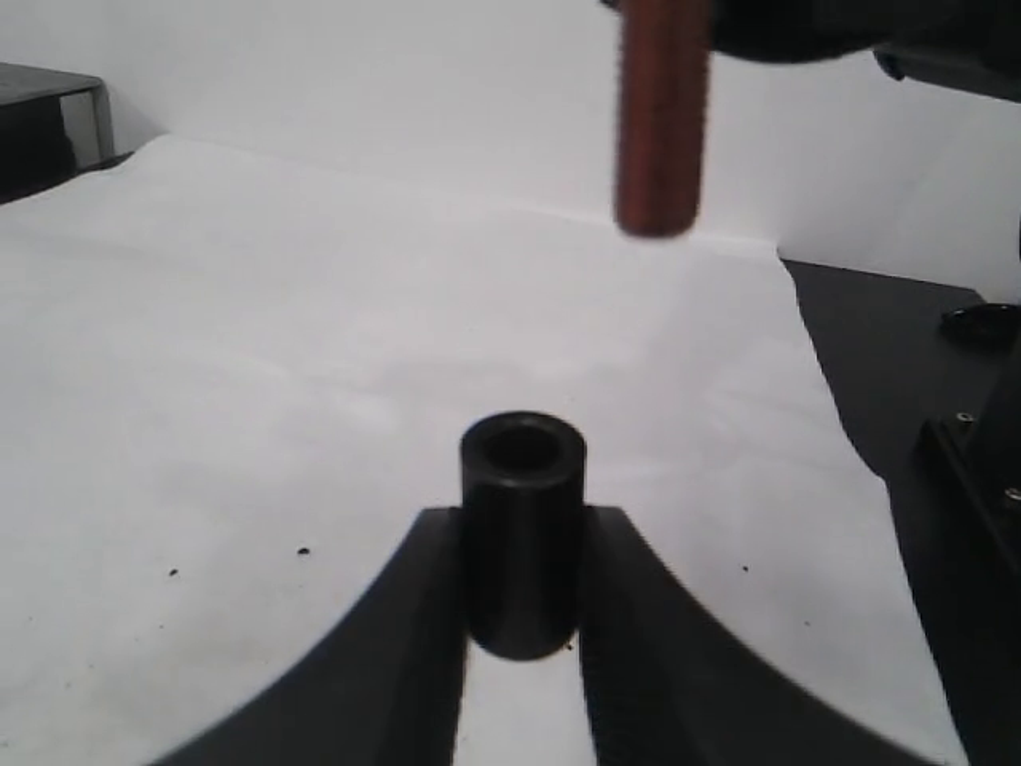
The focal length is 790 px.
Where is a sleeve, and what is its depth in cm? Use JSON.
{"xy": [522, 511], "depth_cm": 10.4}
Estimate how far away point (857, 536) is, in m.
0.343
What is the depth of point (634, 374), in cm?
44.8
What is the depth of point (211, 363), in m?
0.406
